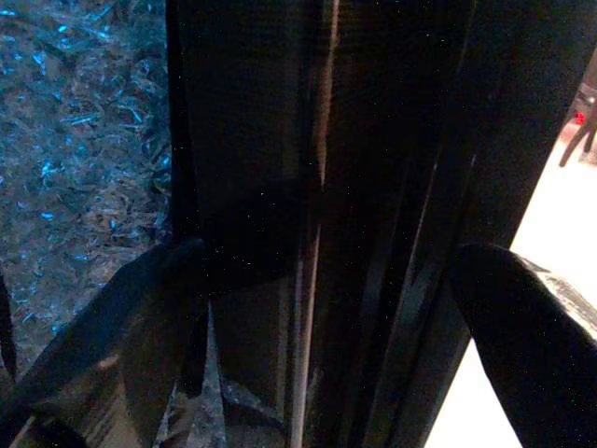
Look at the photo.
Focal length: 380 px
The z-distance from the camera to the surface at x=3, y=187 is 3 inches.
In the real scene, the surface at x=473, y=38 and the surface at x=516, y=269 are separated by 2 inches, point to point.
The distance from the camera to the surface at x=473, y=38 is 3 inches.
The distance from the camera to the surface at x=255, y=287 is 3 inches.
